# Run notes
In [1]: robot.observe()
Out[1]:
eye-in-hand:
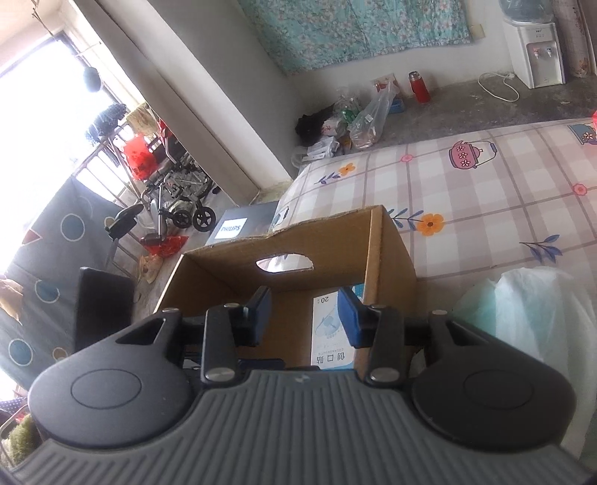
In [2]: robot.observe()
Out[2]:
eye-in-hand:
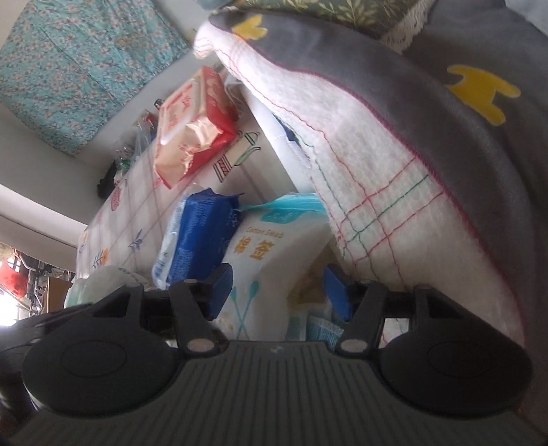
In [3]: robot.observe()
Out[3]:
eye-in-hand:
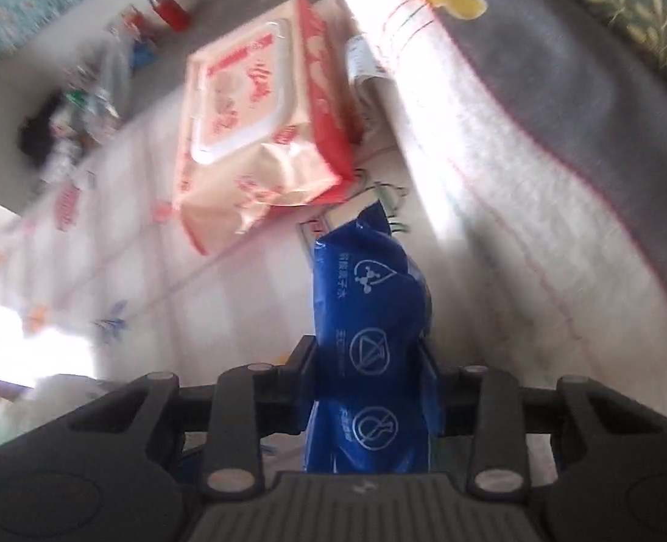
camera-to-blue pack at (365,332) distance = 12.6 centimetres
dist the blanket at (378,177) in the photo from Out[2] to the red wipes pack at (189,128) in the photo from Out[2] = 23.0 centimetres
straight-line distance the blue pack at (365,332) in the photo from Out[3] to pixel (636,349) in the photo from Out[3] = 8.5 centimetres
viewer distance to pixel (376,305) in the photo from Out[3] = 12.7 centimetres
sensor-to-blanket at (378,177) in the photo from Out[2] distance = 11.3 centimetres
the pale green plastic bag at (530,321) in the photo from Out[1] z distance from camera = 12.1 centimetres
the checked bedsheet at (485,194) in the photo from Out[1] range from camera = 32.2 centimetres
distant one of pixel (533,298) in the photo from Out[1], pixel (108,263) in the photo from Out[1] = pixel (108,263) in the photo from Out[1]
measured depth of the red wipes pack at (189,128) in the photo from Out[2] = 27.1 centimetres
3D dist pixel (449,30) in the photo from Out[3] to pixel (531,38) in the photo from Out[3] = 3.6 centimetres
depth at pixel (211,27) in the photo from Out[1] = 136.3 centimetres
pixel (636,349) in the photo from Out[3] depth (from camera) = 11.7 centimetres
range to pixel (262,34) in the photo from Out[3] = 27.8 centimetres
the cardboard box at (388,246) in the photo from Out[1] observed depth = 22.7 centimetres
